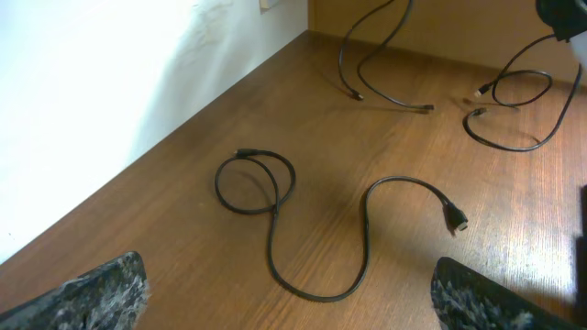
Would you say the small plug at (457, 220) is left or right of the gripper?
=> right
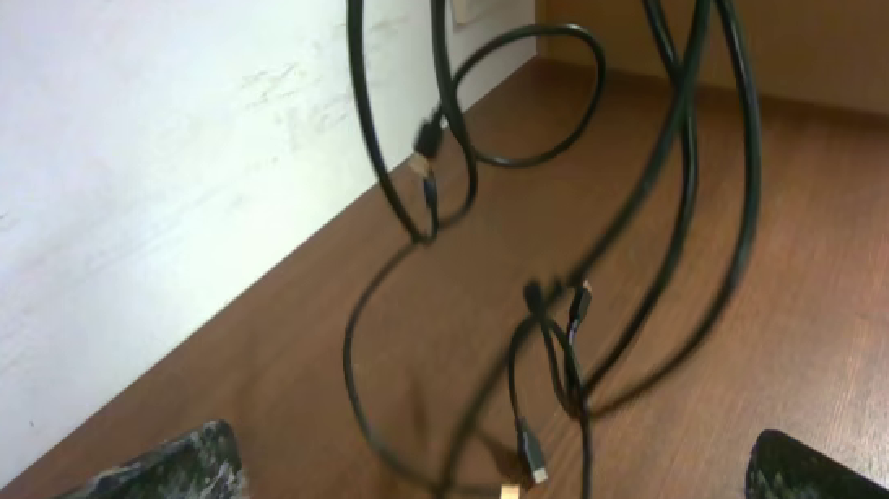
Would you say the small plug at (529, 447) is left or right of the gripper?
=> right
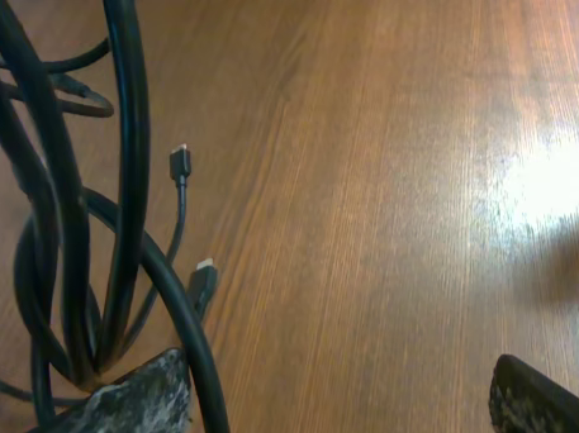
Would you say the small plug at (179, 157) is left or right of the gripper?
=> left
